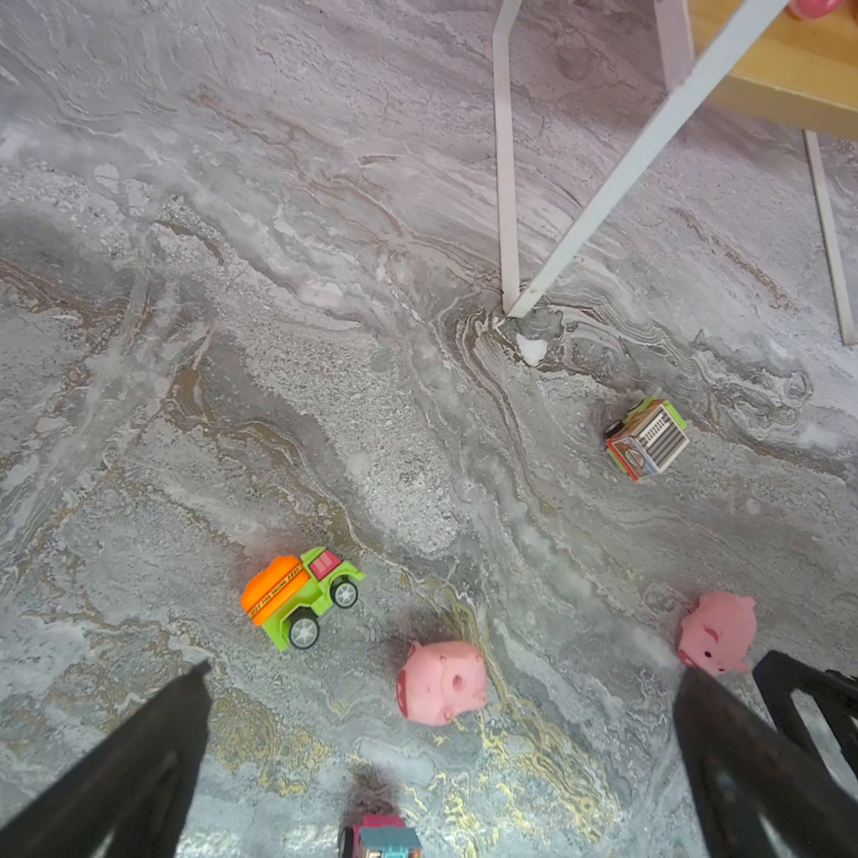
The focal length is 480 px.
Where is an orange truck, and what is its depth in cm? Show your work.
Position in the image: (297, 591)
Edges: (271, 562), (323, 614)
Size in the image = √((323 - 271)² + (614 - 562)²) = 74 px
Real size ≈ 3.2 cm
Depth = focal length × real size / size in the image = 480 × 3.2 / 74 = 20.8 cm
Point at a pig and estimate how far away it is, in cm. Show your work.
Position in the image: (440, 689)
Edges: (396, 685), (486, 682)
Size in the image = √((486 - 396)² + (685 - 682)²) = 90 px
Real size ≈ 4.4 cm
Depth = focal length × real size / size in the image = 480 × 4.4 / 90 = 23.5 cm
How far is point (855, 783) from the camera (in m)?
0.290
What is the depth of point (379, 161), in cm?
30.1
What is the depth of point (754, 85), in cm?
15.7
